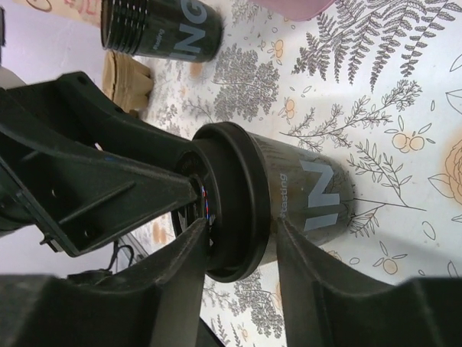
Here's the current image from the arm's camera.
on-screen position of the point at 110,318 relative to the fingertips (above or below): below
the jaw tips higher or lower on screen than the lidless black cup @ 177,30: lower
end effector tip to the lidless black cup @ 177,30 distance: 26.3cm
